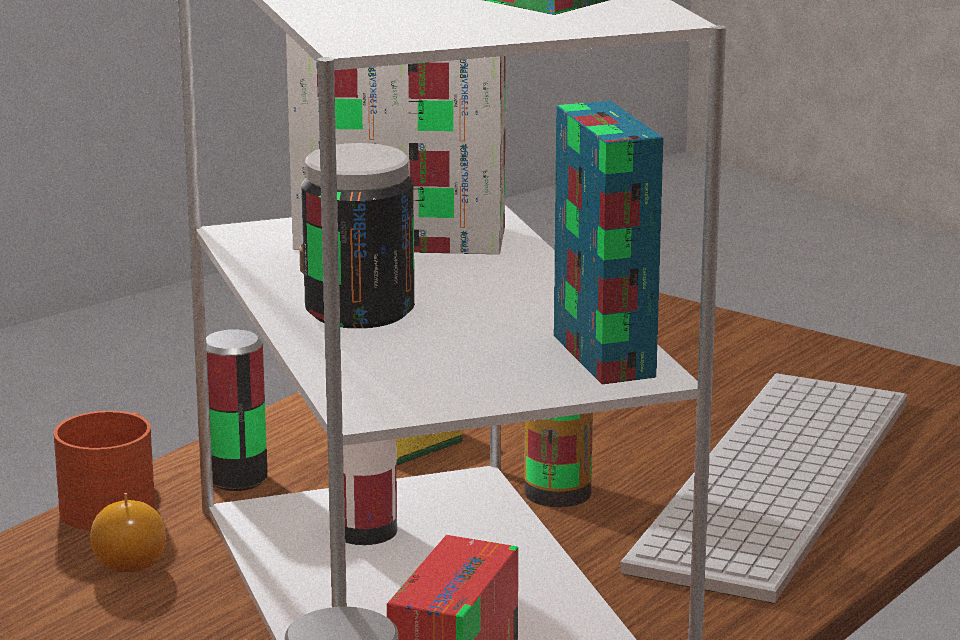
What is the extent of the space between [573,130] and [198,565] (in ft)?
1.783

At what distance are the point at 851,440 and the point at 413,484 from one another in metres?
0.399

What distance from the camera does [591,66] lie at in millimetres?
5539

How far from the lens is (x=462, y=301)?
1726 millimetres

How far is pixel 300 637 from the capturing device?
1481mm

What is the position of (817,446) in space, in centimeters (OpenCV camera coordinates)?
(30.2, 11.3, 206.9)

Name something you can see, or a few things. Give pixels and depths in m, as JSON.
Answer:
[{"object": "box", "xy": [607, 240], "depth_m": 1.538}, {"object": "mug", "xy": [102, 464], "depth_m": 1.925}]

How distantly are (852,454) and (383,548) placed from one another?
442mm

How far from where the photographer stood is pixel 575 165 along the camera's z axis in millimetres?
1573

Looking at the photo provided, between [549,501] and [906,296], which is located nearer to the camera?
[549,501]

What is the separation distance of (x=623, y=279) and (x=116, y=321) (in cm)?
327.5

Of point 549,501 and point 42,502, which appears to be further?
point 42,502

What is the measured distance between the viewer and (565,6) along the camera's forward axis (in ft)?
4.972

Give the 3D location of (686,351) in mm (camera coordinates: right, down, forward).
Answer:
(208, 32, 2327)

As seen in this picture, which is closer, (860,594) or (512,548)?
(512,548)

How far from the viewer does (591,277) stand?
1.568 meters

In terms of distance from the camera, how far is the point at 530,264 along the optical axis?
1803 mm

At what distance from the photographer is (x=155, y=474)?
2.052m
